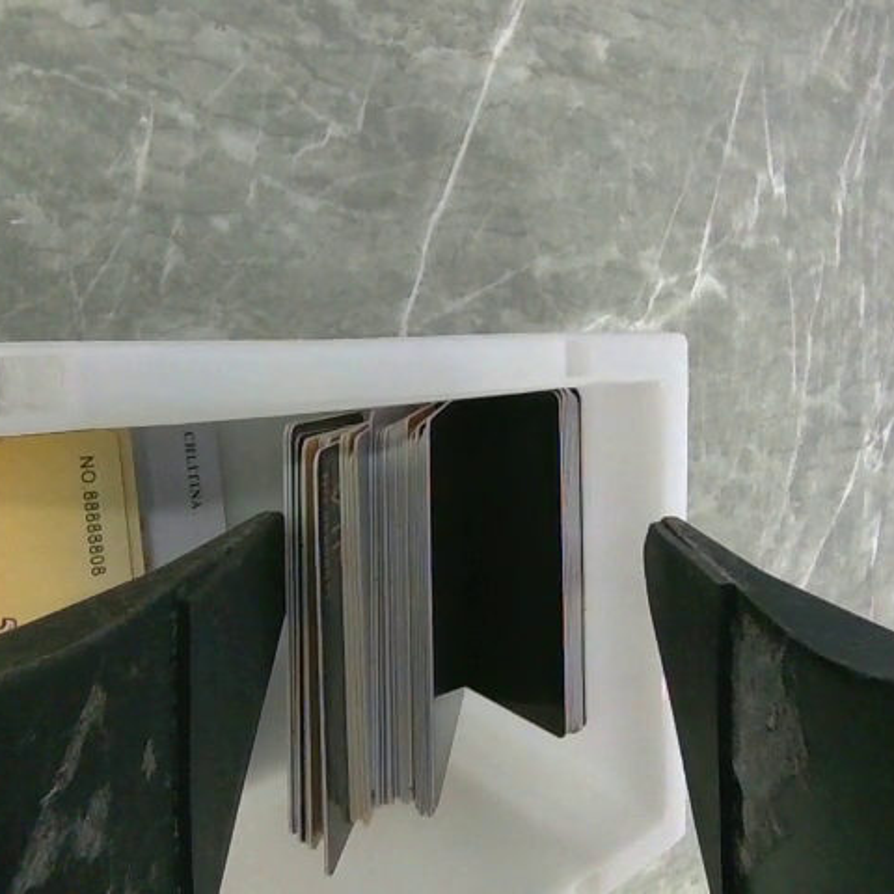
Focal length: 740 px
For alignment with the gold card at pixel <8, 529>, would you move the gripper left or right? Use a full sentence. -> With respect to the fingers, the gold card at pixel <8, 529> is located on the left.
